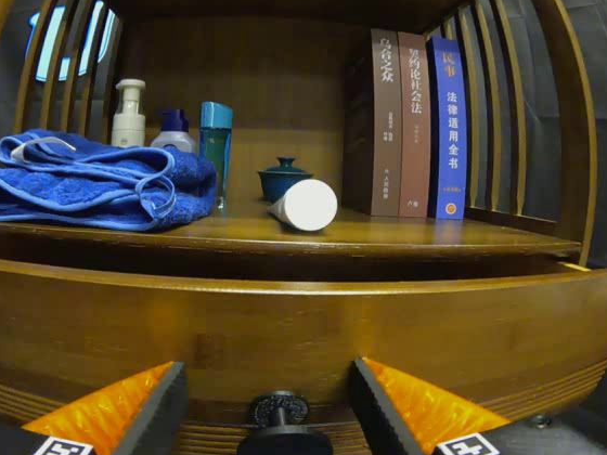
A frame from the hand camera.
Seen from the camera, the small teal lidded cup located at (283, 177) lies at a depth of four hundred thirty-five millimetres.
Between the white pump bottle located at (129, 113) and the folded blue towel located at (94, 186), the one that comes first in depth is the folded blue towel.
The dark round knob located at (281, 438) lies at roughly one hundred eleven millimetres from the camera.
Seen from the camera, the point at (199, 313) lies at a depth of one hundred thirty-six millimetres.
The camera is separated from the point at (35, 131) by two hundred thirty-four millimetres.
The wooden drawer located at (259, 333) lies at a distance from the white pump bottle located at (129, 113) of about three hundred eighty-seven millimetres.
The z-distance from the camera to the teal bottle located at (215, 150) is four hundred four millimetres.
